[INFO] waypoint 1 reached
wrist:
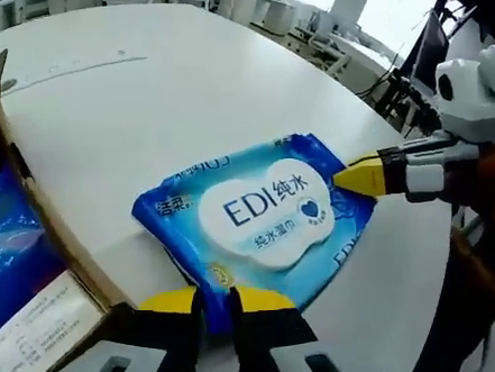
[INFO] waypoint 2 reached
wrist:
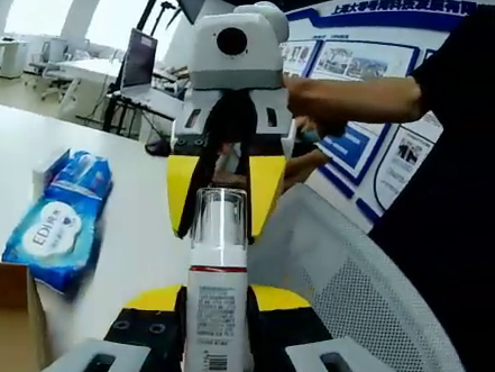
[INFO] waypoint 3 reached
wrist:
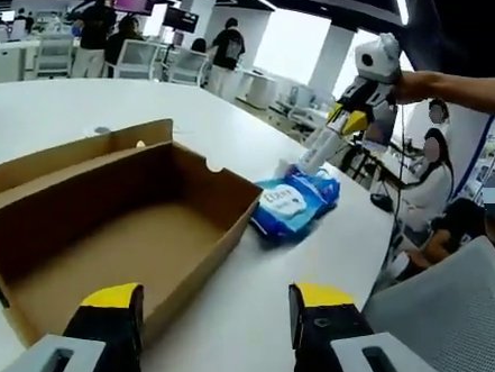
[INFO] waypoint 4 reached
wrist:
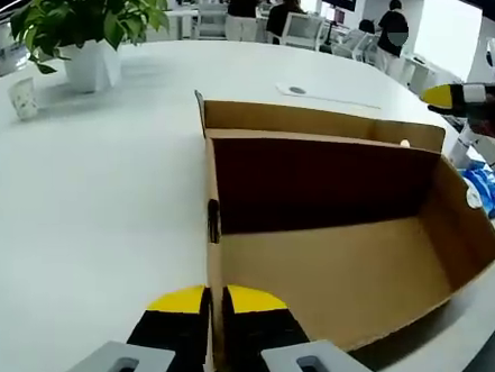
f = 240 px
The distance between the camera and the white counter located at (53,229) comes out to 185 millimeters.
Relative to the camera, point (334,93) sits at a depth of 548 millimeters.
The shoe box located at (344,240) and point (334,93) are 457 millimeters apart.
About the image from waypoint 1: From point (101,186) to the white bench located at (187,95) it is 175 millimeters.
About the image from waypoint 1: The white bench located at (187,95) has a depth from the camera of 288 millimeters.
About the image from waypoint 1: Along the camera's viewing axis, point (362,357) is 143 millimeters out.
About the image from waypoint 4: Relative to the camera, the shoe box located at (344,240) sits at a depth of 217 millimeters.
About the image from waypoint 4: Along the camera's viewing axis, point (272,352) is 60 millimeters out.
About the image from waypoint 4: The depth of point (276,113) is 328 millimeters.
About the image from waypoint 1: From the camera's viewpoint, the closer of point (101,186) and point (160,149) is point (101,186).
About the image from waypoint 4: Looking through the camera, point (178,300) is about 92 millimeters away.
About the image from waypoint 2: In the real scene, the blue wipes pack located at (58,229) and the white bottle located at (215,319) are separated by 285 millimeters, point to point.
